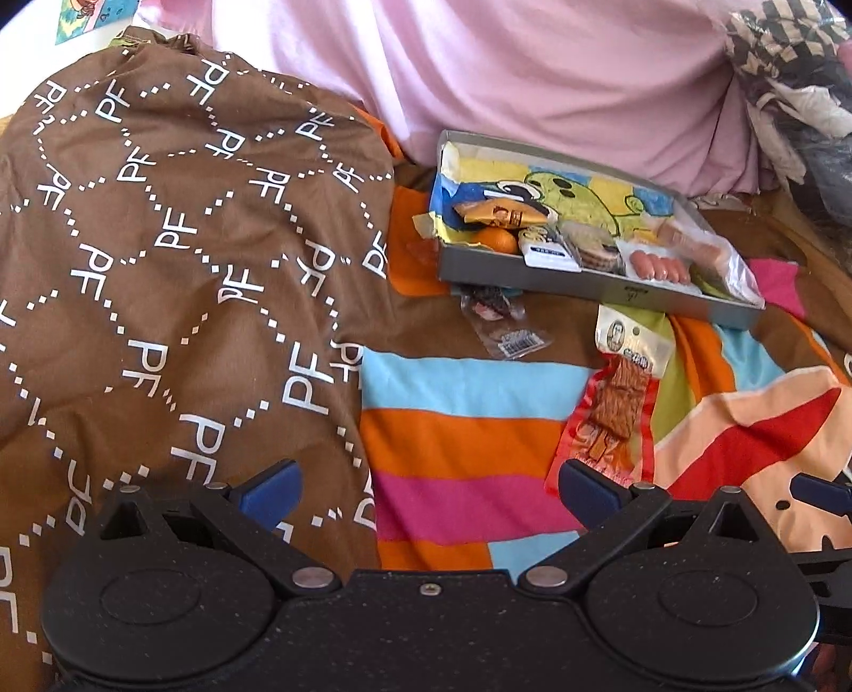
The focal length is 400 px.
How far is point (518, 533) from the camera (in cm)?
21.1
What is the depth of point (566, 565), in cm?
6.1
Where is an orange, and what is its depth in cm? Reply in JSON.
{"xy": [496, 240], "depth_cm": 29.2}
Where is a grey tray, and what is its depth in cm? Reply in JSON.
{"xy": [597, 285], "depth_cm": 29.6}
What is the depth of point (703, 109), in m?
0.428
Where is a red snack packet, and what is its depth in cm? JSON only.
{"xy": [613, 410], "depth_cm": 26.9}
